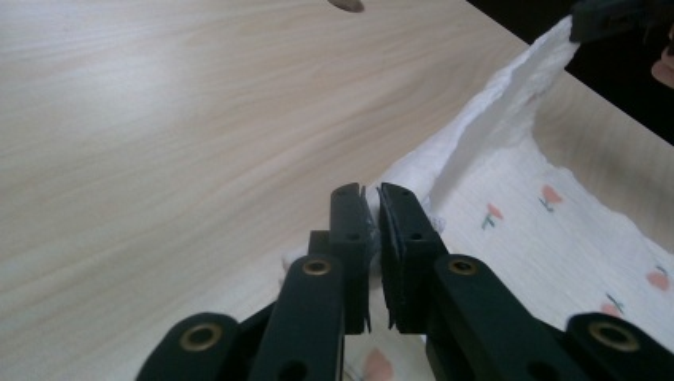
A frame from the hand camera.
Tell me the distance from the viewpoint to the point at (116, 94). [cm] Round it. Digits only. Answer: 21
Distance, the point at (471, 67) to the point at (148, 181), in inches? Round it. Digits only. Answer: 14
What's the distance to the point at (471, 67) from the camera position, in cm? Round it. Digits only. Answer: 39
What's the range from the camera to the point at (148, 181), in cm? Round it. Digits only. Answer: 18
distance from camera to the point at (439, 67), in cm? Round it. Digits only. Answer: 36
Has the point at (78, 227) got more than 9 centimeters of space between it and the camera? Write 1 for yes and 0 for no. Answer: 1
